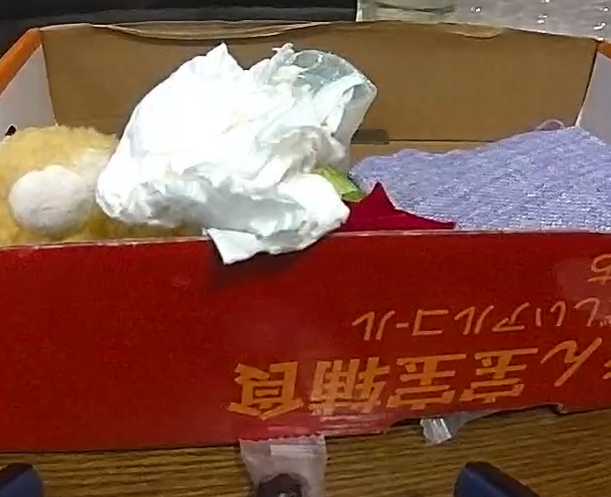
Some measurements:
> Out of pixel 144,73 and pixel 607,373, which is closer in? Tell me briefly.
Checking pixel 144,73 against pixel 607,373, the one with less depth is pixel 607,373.
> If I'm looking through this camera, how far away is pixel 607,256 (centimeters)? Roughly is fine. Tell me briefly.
The estimated depth of pixel 607,256 from the camera is 17 cm.
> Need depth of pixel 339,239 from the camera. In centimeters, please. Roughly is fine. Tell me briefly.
Measured from the camera, pixel 339,239 is 15 cm away.
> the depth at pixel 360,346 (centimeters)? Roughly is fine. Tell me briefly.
The range from the camera to pixel 360,346 is 17 cm.
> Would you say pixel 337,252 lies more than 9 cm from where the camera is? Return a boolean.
true
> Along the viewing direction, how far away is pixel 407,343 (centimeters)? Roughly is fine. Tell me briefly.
From the lens, pixel 407,343 is about 17 cm away.
